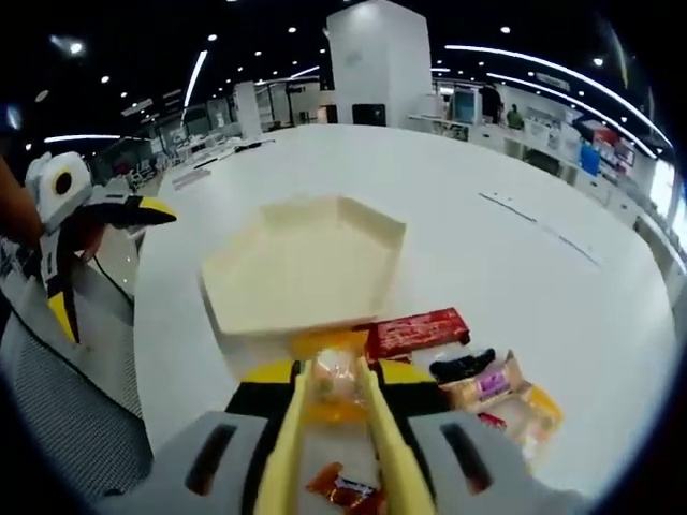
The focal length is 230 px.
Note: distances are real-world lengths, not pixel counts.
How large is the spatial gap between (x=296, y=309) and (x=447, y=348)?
0.13m

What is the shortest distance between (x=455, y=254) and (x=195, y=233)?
392 millimetres

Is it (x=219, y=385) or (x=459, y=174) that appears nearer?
(x=219, y=385)

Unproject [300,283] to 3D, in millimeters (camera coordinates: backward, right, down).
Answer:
(-213, -37, 20)

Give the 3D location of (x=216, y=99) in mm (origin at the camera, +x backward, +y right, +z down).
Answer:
(-4278, -3356, -4482)

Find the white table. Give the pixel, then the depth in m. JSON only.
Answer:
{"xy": [515, 258], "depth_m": 0.221}

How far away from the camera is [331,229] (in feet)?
0.92

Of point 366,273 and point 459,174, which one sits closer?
point 366,273

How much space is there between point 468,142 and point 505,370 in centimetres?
237.8

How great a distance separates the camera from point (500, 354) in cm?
13.8

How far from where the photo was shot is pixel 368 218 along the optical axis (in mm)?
258

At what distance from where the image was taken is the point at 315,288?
20.8 cm

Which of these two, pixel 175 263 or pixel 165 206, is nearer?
pixel 165 206

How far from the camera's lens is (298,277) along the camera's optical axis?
220 millimetres

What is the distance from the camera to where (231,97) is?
4.46m

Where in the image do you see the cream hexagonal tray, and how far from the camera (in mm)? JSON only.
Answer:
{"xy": [301, 268], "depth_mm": 230}

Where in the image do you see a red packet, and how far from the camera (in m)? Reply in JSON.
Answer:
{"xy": [417, 330], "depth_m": 0.154}

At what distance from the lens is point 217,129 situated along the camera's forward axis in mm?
4594

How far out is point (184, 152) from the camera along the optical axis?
379.4 cm

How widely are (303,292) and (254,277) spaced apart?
2.33 inches
